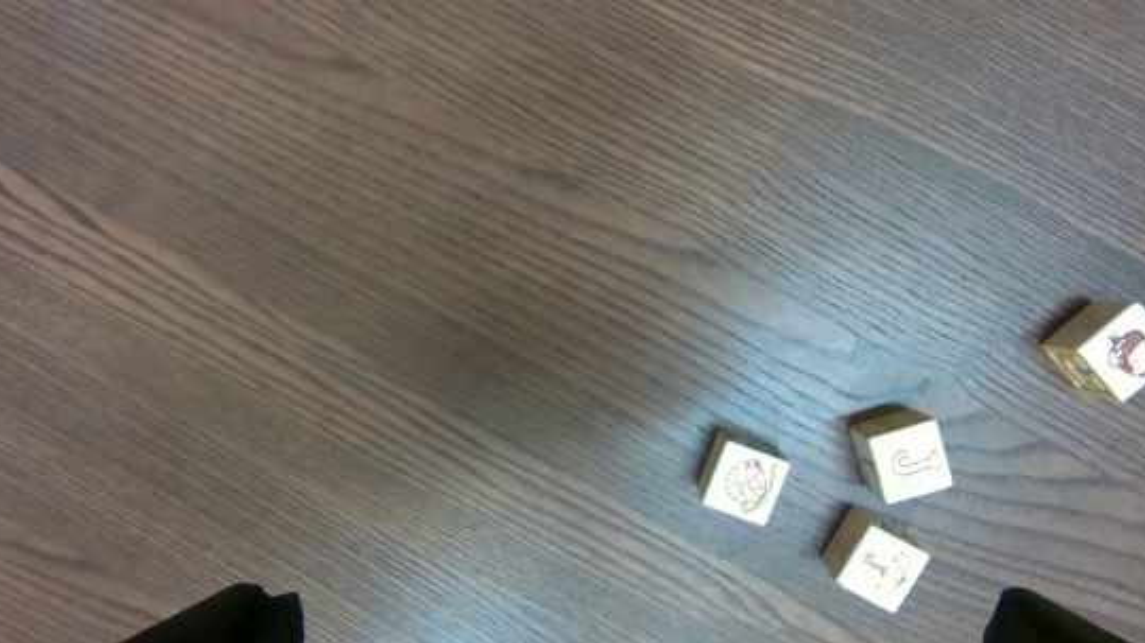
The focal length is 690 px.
The real width of the small wooden cube at 897,438 is roughly 0.033 meters.
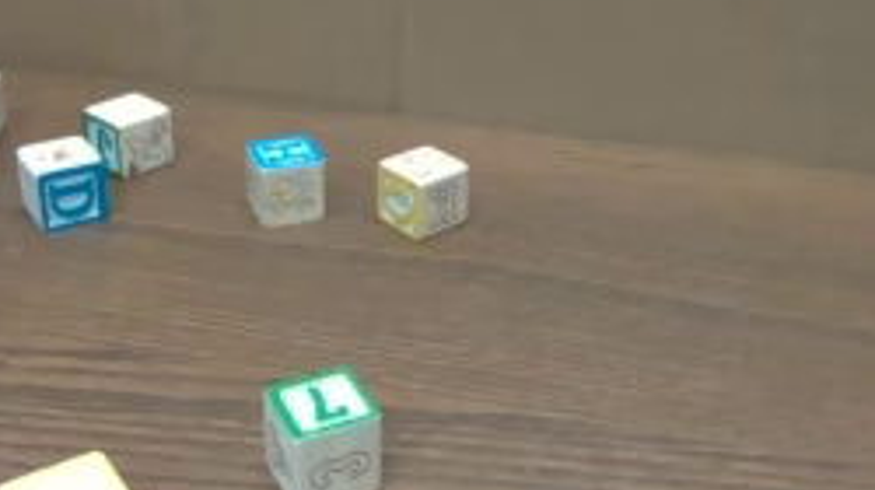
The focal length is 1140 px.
The real width of the pale wooden cube at 421,176 is roughly 0.040 meters.
